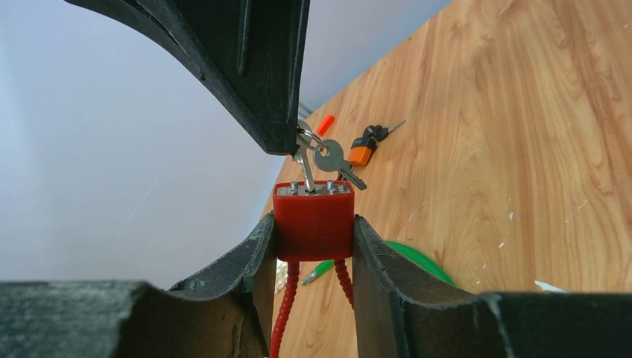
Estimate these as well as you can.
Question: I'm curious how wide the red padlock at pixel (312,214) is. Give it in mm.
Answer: 32 mm

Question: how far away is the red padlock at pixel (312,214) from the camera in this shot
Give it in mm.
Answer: 129 mm

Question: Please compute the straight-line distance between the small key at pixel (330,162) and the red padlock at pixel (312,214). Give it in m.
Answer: 0.026 m

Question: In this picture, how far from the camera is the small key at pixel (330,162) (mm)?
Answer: 141 mm

